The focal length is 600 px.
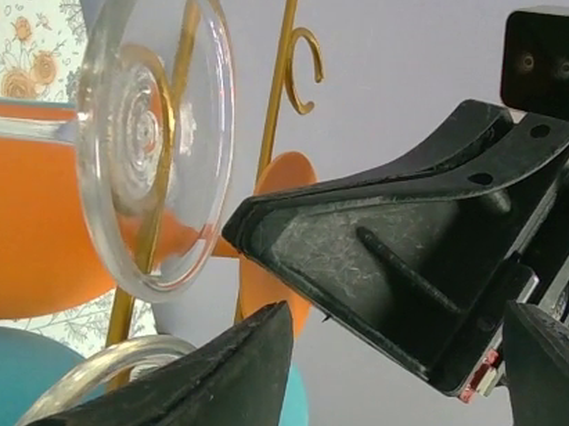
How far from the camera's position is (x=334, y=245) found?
0.17 m

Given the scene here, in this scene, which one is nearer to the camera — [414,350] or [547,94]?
[414,350]

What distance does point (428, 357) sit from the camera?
18.2 centimetres

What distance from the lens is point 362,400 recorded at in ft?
2.61

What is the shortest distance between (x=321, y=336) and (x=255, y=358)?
666 mm

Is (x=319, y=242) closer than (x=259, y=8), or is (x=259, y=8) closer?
(x=319, y=242)

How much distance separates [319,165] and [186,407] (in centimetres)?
59.3

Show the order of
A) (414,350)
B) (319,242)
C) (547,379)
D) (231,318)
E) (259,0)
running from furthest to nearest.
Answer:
(231,318) > (259,0) > (414,350) > (319,242) > (547,379)

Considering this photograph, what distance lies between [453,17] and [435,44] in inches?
1.22

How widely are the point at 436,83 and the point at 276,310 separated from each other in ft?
1.62

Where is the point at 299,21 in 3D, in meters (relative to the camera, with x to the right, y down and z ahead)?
(0.018, -0.192, 0.612)

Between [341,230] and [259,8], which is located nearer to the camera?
[341,230]

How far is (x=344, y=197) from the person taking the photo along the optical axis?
166 millimetres

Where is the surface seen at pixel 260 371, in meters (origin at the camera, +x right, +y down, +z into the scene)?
(-0.005, 0.034, 0.128)

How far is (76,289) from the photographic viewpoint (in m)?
0.24

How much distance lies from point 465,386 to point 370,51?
0.47m

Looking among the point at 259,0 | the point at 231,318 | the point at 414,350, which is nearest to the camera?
the point at 414,350

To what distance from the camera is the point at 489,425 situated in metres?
0.75

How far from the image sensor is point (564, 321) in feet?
0.74

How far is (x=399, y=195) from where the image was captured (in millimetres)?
172

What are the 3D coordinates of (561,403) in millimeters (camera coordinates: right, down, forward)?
(44, 30, 88)

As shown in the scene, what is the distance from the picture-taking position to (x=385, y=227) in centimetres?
17.3

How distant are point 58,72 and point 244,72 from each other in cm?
17.5
